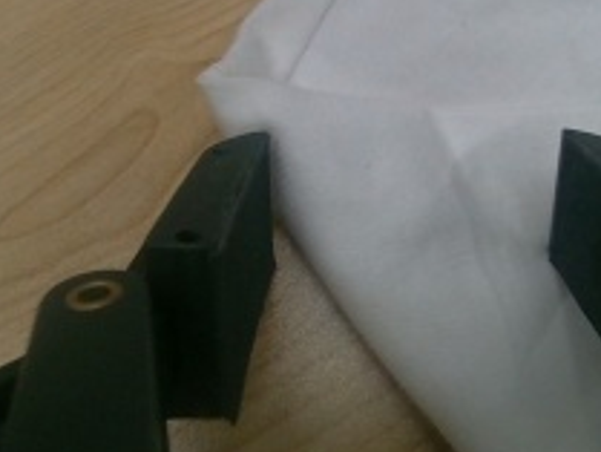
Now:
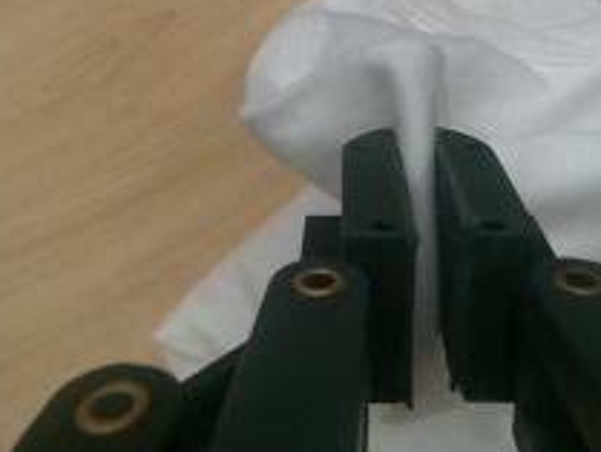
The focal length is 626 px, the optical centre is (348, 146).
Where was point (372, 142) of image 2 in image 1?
moved
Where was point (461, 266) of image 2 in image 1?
on the gripper
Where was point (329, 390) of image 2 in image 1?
on the gripper
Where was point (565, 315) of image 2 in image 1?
on the gripper
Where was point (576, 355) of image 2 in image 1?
on the gripper
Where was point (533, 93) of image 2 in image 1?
moved
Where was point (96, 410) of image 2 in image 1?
on the gripper
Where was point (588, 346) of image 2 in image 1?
on the gripper
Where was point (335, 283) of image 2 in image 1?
on the gripper
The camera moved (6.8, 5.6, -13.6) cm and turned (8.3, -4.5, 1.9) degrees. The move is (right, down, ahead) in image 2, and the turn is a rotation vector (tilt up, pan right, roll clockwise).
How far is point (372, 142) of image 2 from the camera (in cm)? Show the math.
Match in image 1: it moved, so can't triangulate
Estimated depth ≈ 10.5 cm
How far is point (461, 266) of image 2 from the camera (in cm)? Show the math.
Match in image 1: it moves with the camera, so can't triangulate
Estimated depth ≈ 8.0 cm
